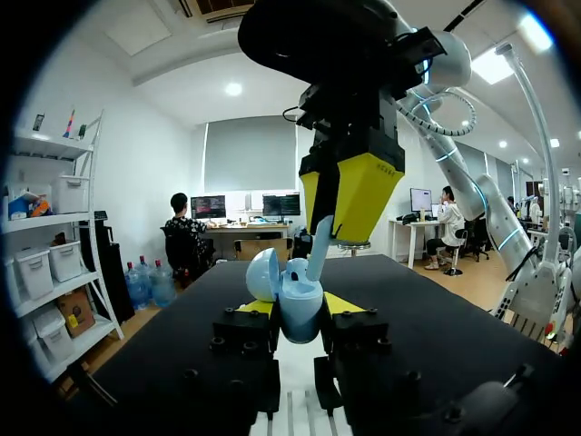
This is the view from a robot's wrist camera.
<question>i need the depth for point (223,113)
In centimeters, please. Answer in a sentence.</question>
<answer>From where the picture was taken, point (223,113) is about 251.0 cm away.</answer>
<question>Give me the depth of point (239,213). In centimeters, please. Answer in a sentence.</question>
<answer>The estimated depth of point (239,213) from the camera is 280.0 cm.</answer>
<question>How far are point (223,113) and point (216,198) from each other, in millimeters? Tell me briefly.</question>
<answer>Straight-line distance, point (223,113) to point (216,198): 1366 mm.</answer>
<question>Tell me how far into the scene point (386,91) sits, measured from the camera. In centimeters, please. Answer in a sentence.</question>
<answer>From the lens, point (386,91) is about 7.4 cm away.</answer>
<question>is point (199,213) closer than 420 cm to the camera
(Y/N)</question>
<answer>Y</answer>
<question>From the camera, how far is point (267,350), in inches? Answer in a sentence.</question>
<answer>Measured from the camera, point (267,350) is 2.5 in away.</answer>
